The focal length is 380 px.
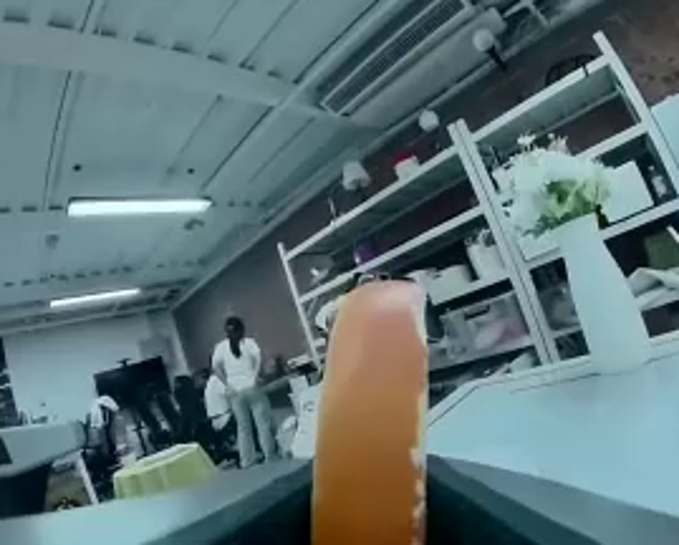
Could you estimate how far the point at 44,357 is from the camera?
4.743m

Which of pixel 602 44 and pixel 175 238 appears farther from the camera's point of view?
pixel 175 238

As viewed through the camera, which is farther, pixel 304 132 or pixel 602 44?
pixel 304 132

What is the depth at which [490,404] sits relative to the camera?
1.932ft

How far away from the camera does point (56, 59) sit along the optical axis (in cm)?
160.4

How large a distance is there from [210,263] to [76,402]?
2.826 meters

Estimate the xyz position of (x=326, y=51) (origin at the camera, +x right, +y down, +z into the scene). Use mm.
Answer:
(-113, -1615, 2553)

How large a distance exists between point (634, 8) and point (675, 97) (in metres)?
1.098

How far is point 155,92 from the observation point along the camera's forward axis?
238.0cm

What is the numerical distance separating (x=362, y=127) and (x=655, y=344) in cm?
352.1

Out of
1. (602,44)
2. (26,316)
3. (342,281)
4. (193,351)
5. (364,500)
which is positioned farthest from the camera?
(193,351)

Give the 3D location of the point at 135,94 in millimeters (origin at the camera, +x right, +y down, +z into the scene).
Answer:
(-1415, -1206, 2327)

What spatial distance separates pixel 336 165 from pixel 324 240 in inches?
36.76

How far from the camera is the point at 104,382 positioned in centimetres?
508.8

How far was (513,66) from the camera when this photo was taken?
255.6cm

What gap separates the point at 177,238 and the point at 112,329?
1982 millimetres

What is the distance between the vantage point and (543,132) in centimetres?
239.0

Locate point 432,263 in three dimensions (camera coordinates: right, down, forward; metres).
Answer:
(0.785, -0.074, 3.126)

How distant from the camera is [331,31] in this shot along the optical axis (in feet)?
7.738

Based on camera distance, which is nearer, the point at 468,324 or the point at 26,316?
the point at 468,324

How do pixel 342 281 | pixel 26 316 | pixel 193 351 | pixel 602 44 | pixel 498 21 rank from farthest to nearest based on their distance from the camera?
pixel 193 351, pixel 26 316, pixel 342 281, pixel 498 21, pixel 602 44

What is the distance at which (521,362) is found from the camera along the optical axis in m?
2.060

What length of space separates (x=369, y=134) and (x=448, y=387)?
2.477m
